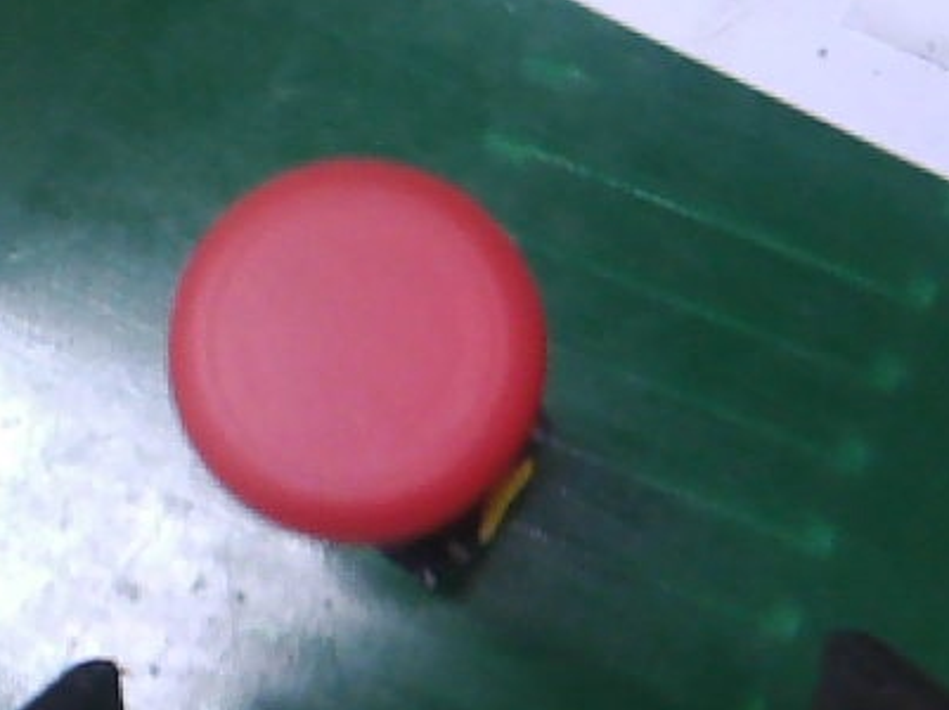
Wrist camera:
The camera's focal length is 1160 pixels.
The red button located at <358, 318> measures 36 mm across.
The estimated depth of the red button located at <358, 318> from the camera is 112 mm.
